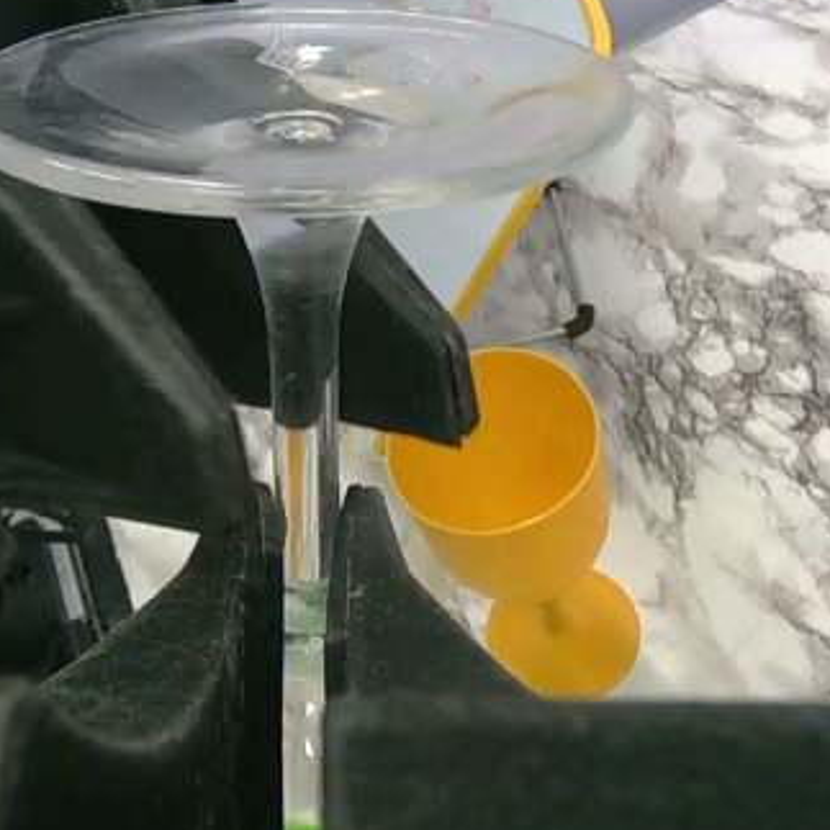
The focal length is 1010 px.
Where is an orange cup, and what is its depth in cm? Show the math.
Location: (528, 448)
Opposite edges: (452, 575), (607, 484)
Size in the image = √((607 − 452)² + (575 − 484)²) = 180 px
Actual size ≈ 6.8 cm
Depth = focal length × actual size ÷ size in the image = 1010 × 6.8 ÷ 180 = 38.2 cm
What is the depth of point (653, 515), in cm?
52.0
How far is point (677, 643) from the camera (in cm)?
47.4
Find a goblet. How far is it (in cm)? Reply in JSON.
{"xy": [291, 122], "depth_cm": 11.0}
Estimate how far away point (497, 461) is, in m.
0.428
